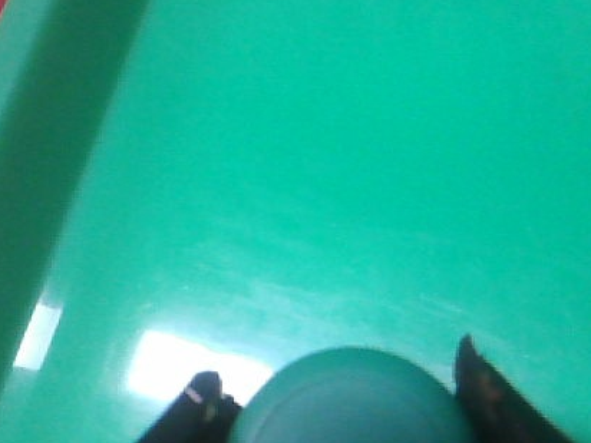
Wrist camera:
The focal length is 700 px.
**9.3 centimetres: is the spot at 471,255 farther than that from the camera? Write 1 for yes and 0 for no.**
1

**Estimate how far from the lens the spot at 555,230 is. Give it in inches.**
It's roughly 7.0 inches from the lens.

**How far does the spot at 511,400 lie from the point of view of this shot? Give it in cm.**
Depth: 9.7 centimetres.

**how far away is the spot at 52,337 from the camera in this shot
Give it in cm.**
Around 19.5 centimetres.

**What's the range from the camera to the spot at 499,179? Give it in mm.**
I'd estimate 186 millimetres.

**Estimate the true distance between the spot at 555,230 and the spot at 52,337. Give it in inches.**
They're about 5.4 inches apart.

